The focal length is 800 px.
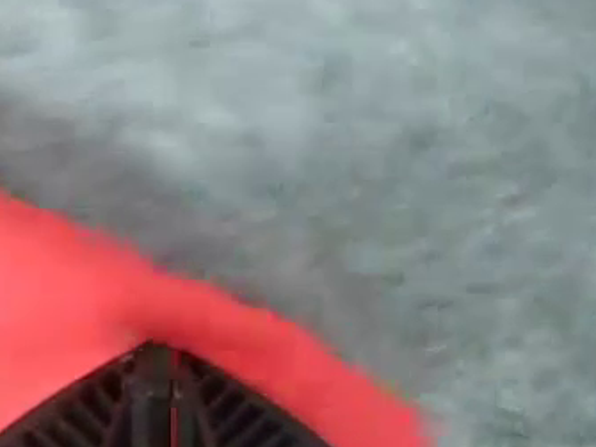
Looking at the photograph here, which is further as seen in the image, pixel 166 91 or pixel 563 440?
pixel 563 440

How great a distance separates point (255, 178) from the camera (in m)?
0.135

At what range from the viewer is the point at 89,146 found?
13.0 centimetres

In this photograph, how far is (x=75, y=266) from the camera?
0.421ft

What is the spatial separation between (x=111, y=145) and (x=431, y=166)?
54 millimetres

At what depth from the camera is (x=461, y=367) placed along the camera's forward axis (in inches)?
5.90

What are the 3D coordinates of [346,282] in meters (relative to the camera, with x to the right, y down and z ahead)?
(0.008, 0.010, 0.142)

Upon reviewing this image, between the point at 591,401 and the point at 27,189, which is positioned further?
the point at 591,401

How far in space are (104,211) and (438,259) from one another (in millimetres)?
59

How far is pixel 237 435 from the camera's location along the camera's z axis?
0.110 metres

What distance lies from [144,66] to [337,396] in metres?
0.066

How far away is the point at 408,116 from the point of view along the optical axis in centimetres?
13.5

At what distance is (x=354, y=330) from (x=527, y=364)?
0.108 ft

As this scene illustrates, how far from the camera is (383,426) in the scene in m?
0.148

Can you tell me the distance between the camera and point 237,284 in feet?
0.455

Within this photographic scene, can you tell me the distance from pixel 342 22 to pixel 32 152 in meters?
0.054

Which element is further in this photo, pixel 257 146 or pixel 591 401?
pixel 591 401

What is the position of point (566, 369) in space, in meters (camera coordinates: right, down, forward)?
(0.049, 0.027, 0.153)

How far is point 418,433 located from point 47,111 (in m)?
0.089

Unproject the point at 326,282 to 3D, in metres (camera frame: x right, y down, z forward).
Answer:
(0.005, 0.010, 0.142)

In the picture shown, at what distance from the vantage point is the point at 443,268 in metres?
0.144
